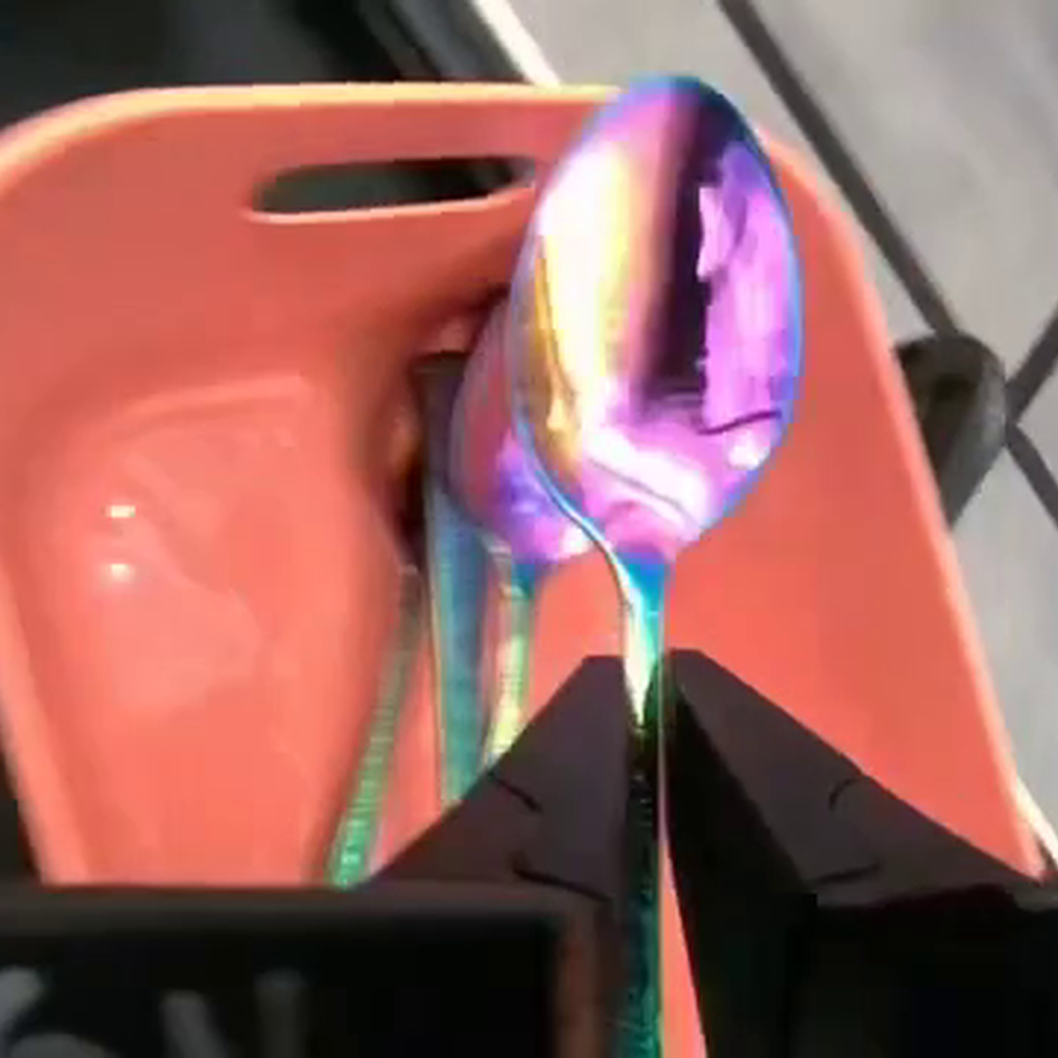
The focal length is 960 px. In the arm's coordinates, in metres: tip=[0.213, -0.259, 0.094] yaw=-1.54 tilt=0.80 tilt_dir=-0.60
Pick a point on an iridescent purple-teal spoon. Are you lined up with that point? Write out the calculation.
Iridescent purple-teal spoon: at (656, 324)
Spot straight below the gripper: (353, 735)
Error right in the image ≈ -0.012 m (as if seen from straight overhead; perspective puts the point's pixel right of the landing spot)
Error up in the image ≈ 0.034 m
Image right, in the arm's axes = (cos(yaw), sin(yaw)) = (cos(-1.54), sin(-1.54)) = (0.031, -1.000)
Image up, in the arm's axes = (-sin(yaw), cos(yaw)) = (1.000, 0.031)
Move = error right × image right + error up × image up = -0.012 × (0.031, -1.000) + 0.034 × (1.000, 0.031) = (0.034, 0.013) m
Goal = tip + move = (0.213, -0.259) + (0.034, 0.013) = (0.247, -0.246) m
Length of the move = √(0.034² + 0.013²) = 0.036 m
Lined up (within 0.02 m)? 0.036 ≥ 0.02, so no
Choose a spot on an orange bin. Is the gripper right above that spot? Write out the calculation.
Orange bin: at (124, 530)
Spot straight below the gripper: (353, 735)
Error right in the image ≈ -0.046 m
Error up in the image ≈ 0.034 m
Image right, in the arm's axes = (cos(yaw), sin(yaw)) = (cos(-1.54), sin(-1.54)) = (0.031, -1.000)
Image up, in the arm's axes = (-sin(yaw), cos(yaw)) = (1.000, 0.031)
Move = error right × image right + error up × image up = -0.046 × (0.031, -1.000) + 0.034 × (1.000, 0.031) = (0.033, 0.047) m
Goal = tip + move = (0.213, -0.259) + (0.033, 0.047) = (0.246, -0.212) m
Length of the move = √(0.033² + 0.047²) = 0.057 m
Lined up (within 0.02 m)? 0.057 ≥ 0.02, so no
